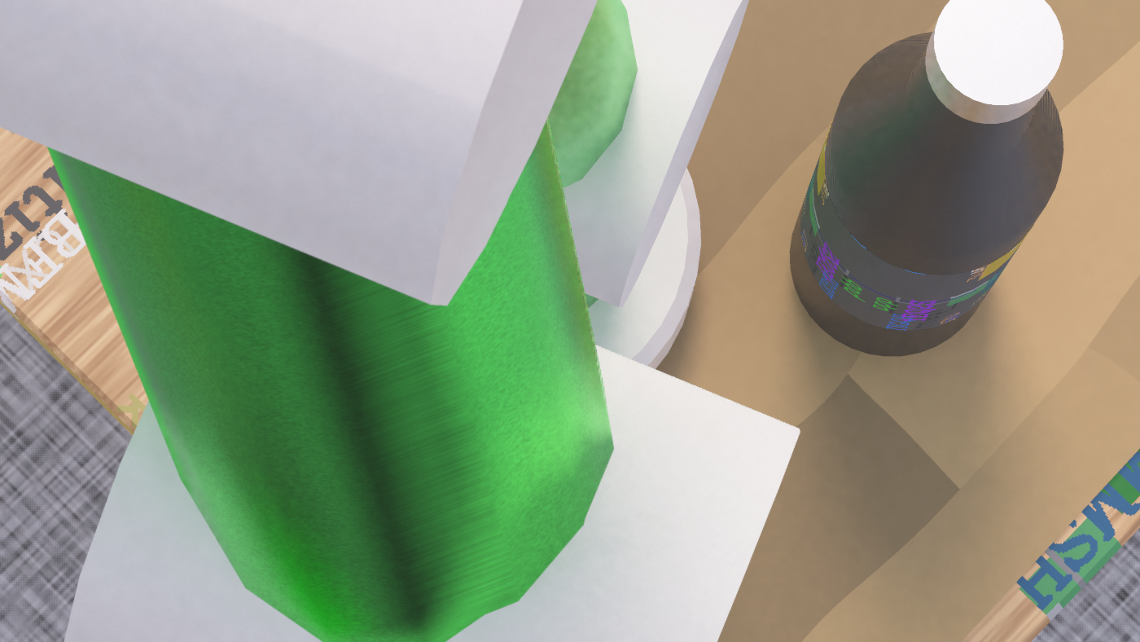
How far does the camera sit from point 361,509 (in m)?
0.463

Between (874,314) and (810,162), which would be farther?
(810,162)

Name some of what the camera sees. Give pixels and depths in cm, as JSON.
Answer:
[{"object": "bottle", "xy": [931, 178], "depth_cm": 84.2}]

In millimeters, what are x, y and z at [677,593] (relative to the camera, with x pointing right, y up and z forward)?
(16, -40, 493)

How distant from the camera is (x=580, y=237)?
0.783m

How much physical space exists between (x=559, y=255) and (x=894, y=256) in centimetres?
43.5

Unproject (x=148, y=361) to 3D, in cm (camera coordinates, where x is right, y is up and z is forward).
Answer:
(-5.7, -0.5, 45.6)

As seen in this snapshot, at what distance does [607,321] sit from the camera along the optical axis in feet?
3.183

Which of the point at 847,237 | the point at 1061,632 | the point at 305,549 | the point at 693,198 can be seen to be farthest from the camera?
the point at 1061,632

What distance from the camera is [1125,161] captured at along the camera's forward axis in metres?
1.018

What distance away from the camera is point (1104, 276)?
101.1cm

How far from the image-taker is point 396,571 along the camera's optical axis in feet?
1.562

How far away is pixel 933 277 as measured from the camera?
2.938ft

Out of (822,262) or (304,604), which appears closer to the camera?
(304,604)

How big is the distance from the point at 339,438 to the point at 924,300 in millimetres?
492

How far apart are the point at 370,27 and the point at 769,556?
0.643m

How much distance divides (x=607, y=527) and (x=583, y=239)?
0.961 feet

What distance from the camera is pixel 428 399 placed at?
447mm
